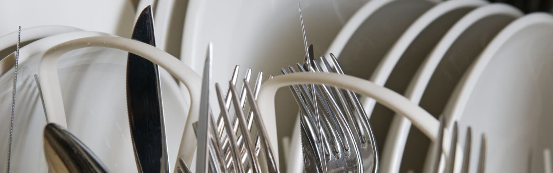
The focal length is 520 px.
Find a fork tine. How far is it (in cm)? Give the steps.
Location: (227, 100)
Endpoints: (219, 137), (237, 65)
Apparent size = √((237 − 219)² + (137 − 65)²) = 74 px
Real size ≈ 4.5 cm
Depth = focal length × real size ÷ apparent size = 520 × 4.5 ÷ 74 = 31.6 cm
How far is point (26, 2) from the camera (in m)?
0.366
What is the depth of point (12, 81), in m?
0.316
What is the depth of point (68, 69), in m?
0.348
